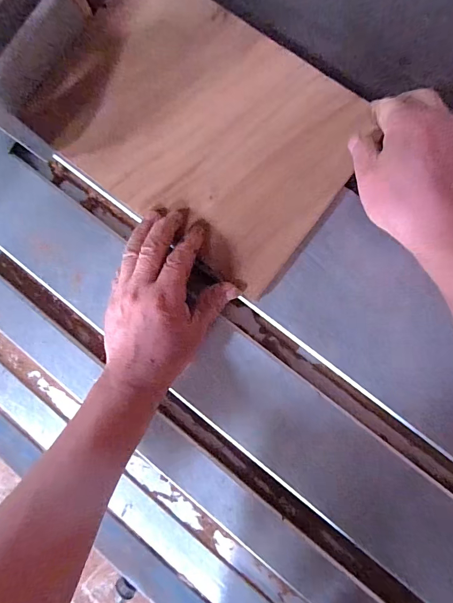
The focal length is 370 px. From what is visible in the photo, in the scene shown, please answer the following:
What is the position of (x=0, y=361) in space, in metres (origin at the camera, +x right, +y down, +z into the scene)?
(-0.226, 0.061, 0.376)

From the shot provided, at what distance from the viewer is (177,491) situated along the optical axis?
1.106 ft

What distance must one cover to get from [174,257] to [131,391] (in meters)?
0.116

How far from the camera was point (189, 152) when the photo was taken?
0.355 meters

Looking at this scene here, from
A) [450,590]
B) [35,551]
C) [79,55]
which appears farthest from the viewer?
[79,55]

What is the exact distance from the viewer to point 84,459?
0.268 meters

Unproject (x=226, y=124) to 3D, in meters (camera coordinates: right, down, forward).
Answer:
(0.001, -0.166, 0.349)

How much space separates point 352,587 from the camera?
0.301m

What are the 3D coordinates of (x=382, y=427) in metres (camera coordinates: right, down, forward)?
(0.141, 0.114, 0.322)

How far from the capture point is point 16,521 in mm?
246

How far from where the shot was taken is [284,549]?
1.029 feet

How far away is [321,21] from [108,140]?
23.1cm

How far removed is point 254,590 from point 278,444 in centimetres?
13.2

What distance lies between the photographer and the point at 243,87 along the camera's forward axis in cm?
34.6

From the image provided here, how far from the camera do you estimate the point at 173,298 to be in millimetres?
301

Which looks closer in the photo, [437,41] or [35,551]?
[35,551]

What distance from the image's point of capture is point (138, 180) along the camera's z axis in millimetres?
359

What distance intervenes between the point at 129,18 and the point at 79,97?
9.0 cm

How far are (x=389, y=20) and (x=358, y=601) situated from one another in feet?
1.696

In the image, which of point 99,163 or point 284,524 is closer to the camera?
point 284,524

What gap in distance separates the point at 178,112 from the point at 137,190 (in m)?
0.083

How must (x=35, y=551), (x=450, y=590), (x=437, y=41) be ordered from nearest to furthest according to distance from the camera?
(x=35, y=551) → (x=450, y=590) → (x=437, y=41)

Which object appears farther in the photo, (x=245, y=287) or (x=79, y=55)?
(x=79, y=55)
